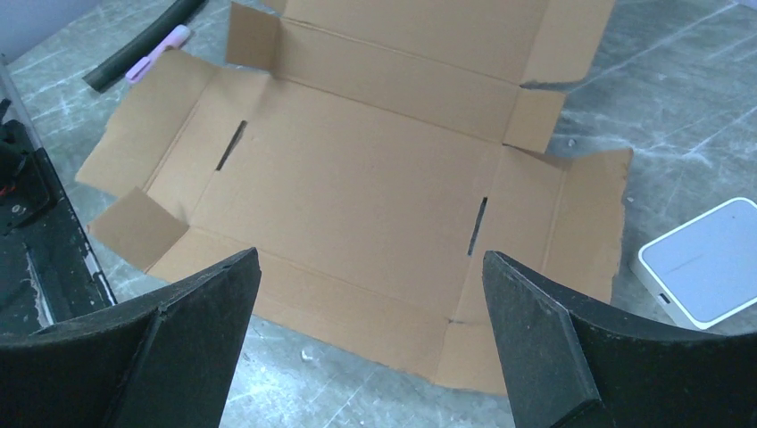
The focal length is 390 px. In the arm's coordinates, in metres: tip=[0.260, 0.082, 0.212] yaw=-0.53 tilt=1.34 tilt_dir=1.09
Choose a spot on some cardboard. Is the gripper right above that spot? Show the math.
Cardboard: pixel (371, 195)
Spot straight below the gripper: (425, 340)
Gap right in the picture ~ -0.047 m
Gap up in the picture ~ 0.137 m
Picture right, in the arm's axes = (cos(yaw), sin(yaw)) = (cos(-0.53), sin(-0.53)) = (0.863, -0.506)
Picture up, in the arm's axes = (-sin(yaw), cos(yaw)) = (0.506, 0.863)
Move = gap right * picture right + gap up * picture up = -0.047 * (0.863, -0.506) + 0.137 * (0.506, 0.863) = (0.029, 0.142) m
Goal = tip + move = (0.260, 0.082) + (0.029, 0.142) = (0.289, 0.224) m
Length of the move = sqrt(0.029**2 + 0.142**2) = 0.145 m
Lined up (within 0.02 m)? 0.145 >= 0.02, so no
